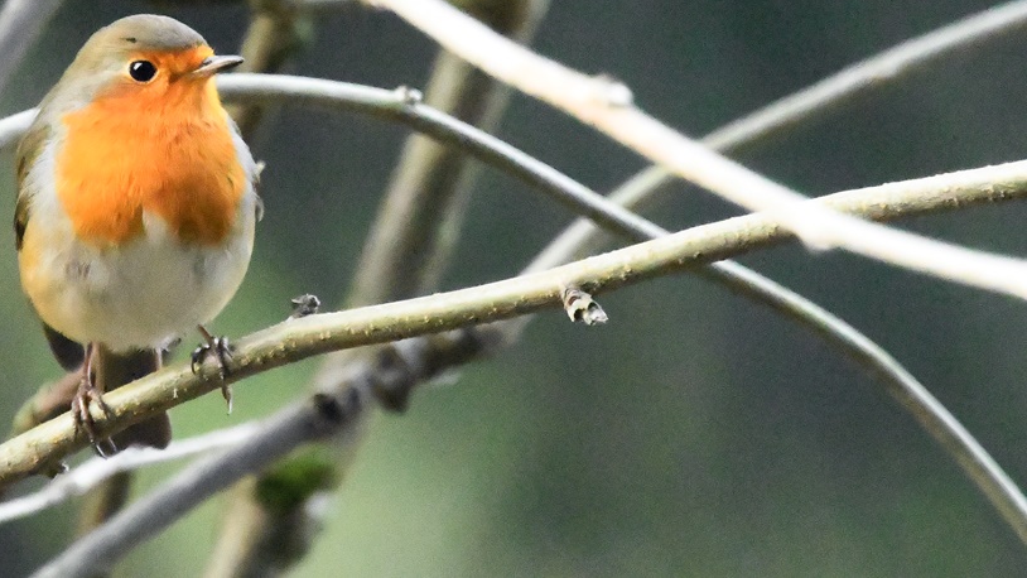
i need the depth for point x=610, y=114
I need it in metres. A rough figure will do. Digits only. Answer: 0.36
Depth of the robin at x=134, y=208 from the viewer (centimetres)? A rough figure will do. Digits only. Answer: 56
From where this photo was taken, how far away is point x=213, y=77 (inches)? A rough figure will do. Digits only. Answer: 22
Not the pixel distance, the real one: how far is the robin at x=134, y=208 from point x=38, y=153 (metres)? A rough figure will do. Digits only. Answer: 0.04
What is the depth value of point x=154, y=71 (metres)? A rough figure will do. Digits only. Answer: 0.58
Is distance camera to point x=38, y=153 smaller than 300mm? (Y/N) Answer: N
